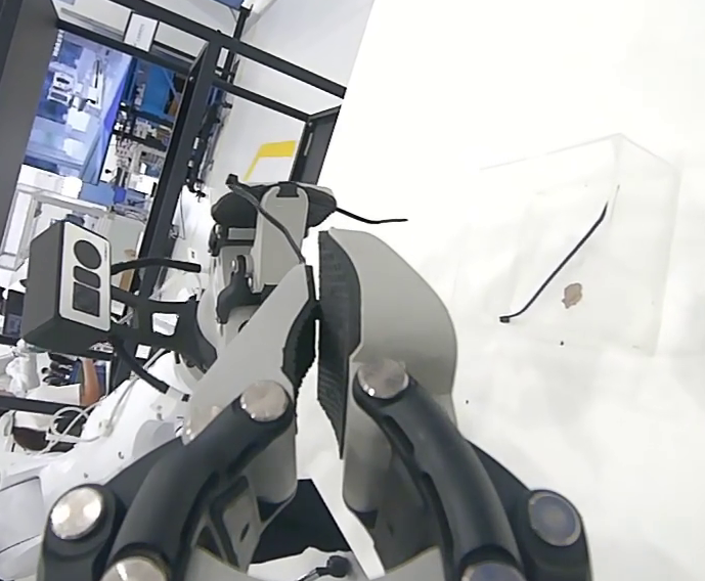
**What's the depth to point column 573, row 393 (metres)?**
Approximately 0.265 metres.

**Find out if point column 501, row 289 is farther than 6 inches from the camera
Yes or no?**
yes

